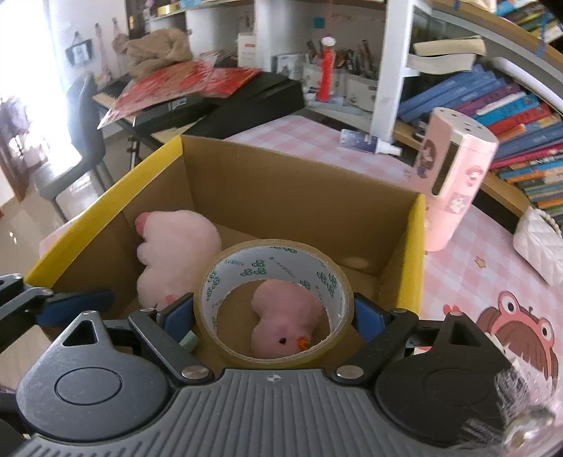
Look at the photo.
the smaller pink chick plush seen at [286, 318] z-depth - 186 mm
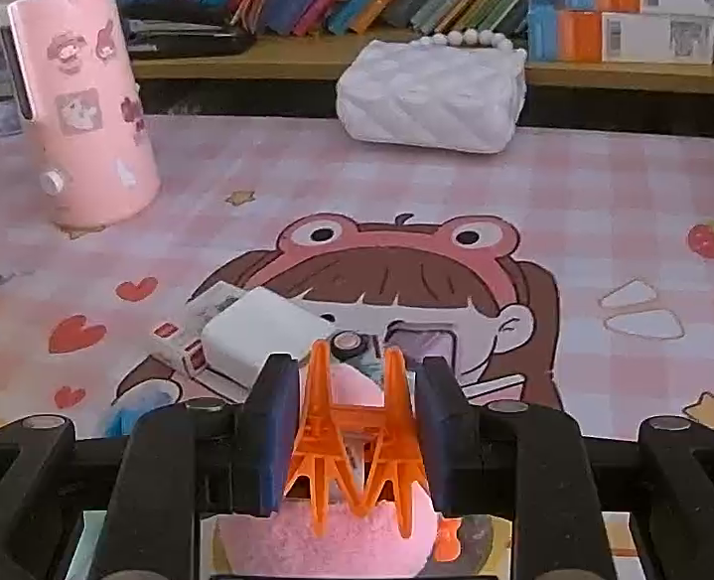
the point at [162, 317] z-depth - 386 mm
